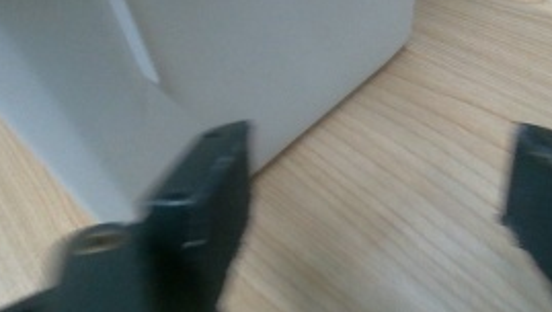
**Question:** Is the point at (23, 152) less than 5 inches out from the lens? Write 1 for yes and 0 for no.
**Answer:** 0

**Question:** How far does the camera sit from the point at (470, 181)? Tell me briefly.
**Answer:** Close to 6.2 inches.

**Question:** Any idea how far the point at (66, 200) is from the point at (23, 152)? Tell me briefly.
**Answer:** Just about 1.5 inches.

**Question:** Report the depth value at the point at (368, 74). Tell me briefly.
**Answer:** 7.7 inches or so.

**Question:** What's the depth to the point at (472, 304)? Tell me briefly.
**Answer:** About 5.2 inches from the camera.

